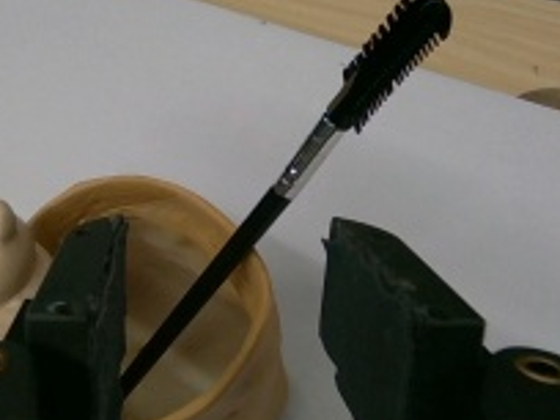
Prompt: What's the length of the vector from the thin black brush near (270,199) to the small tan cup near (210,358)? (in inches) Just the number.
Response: 3.3

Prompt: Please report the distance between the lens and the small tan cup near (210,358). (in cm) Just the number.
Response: 19.8

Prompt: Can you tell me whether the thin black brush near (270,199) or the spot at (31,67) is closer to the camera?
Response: thin black brush near (270,199)

